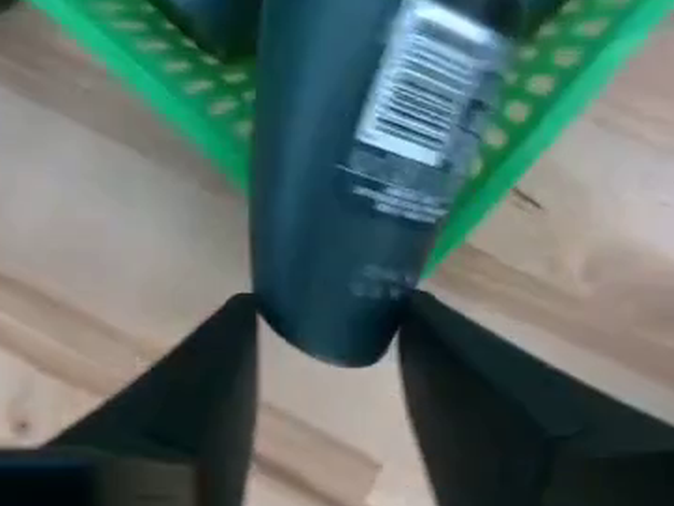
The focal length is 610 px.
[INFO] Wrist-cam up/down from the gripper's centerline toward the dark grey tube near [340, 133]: up
